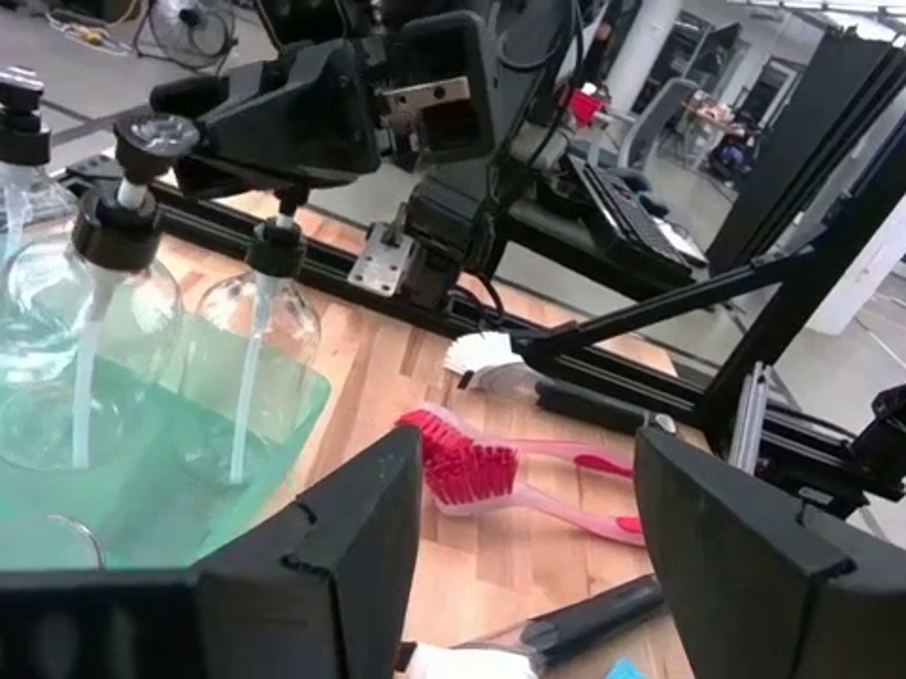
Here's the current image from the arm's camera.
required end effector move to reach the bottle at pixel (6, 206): 28.4 cm to the left, 1.1 cm up, 26.1 cm forward
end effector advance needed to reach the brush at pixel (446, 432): 33.2 cm
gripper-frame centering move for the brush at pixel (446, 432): 3.4 cm to the left, 17.3 cm down
